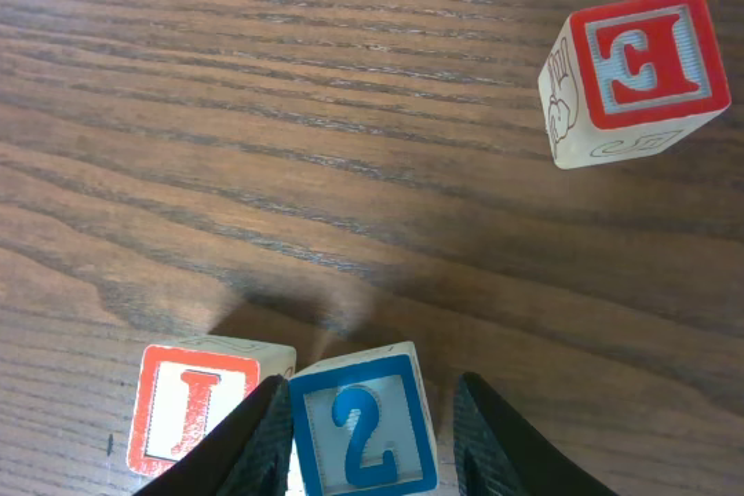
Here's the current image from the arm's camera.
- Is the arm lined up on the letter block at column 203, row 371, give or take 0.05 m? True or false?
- true
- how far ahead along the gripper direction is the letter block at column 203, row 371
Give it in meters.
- 0.01 m
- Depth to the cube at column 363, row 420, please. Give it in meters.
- 0.09 m
